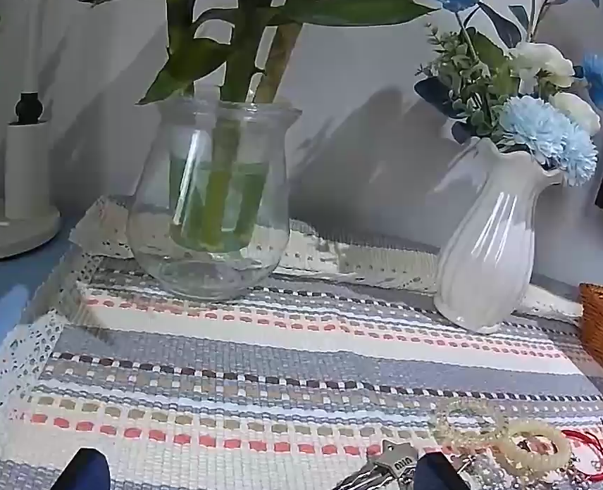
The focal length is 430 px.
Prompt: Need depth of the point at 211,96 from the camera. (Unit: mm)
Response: ~269 mm.

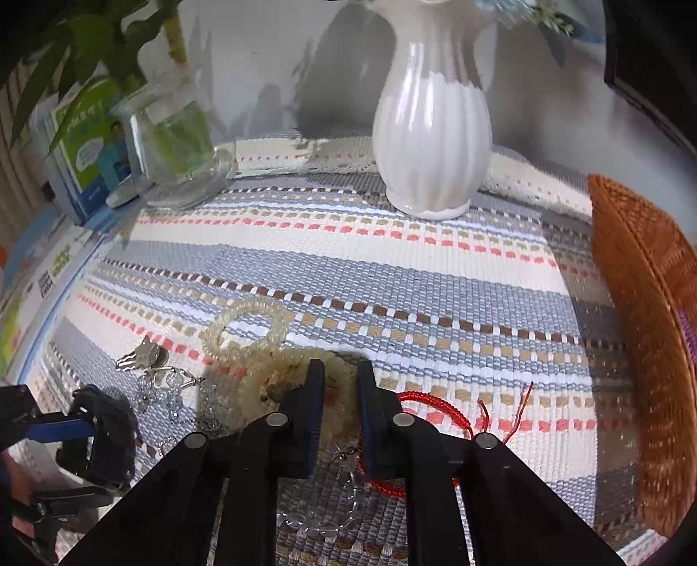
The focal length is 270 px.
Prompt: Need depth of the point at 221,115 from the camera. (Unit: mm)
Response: ~321 mm.

